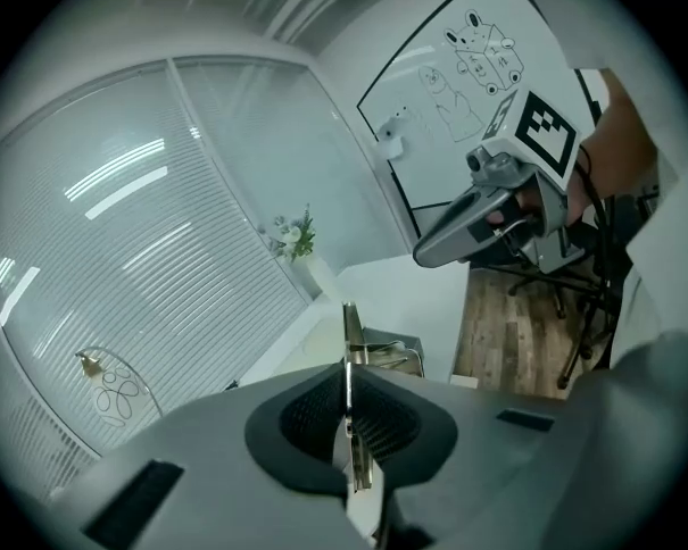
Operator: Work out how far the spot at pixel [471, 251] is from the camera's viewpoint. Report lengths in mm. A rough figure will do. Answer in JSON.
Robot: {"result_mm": 131}
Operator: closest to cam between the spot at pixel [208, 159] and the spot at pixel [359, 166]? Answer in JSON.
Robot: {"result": "spot at pixel [208, 159]"}
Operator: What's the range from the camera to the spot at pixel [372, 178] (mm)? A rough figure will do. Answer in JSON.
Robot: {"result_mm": 1251}
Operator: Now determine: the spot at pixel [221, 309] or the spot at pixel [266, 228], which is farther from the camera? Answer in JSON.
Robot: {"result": "spot at pixel [266, 228]"}
